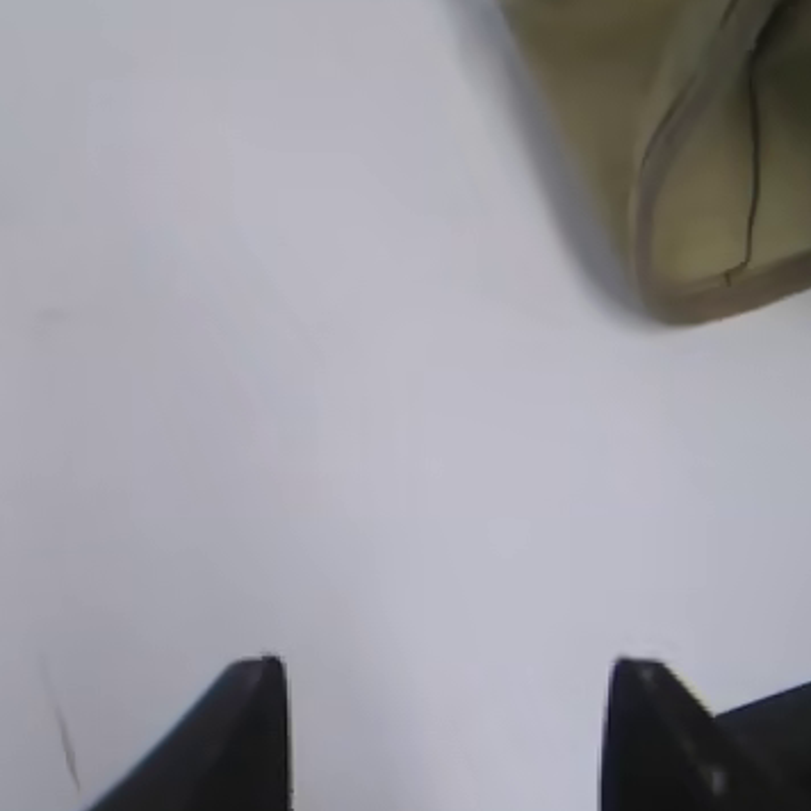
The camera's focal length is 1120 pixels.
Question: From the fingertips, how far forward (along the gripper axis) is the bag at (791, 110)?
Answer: I'd say 23.5 centimeters.

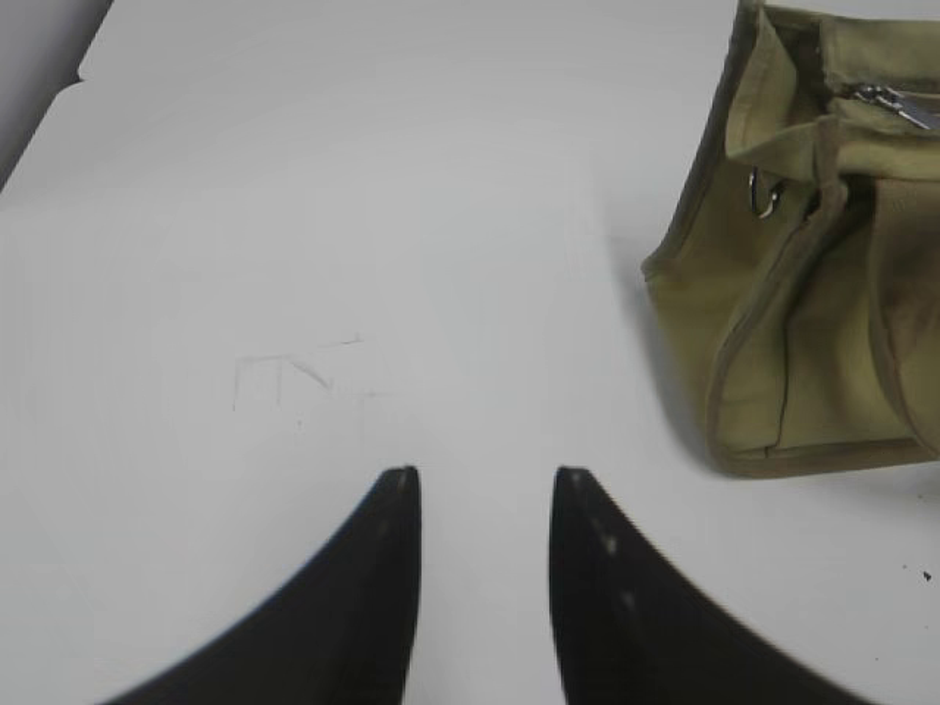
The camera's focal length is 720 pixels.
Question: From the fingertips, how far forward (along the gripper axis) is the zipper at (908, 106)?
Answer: I'd say 22.0 centimeters.

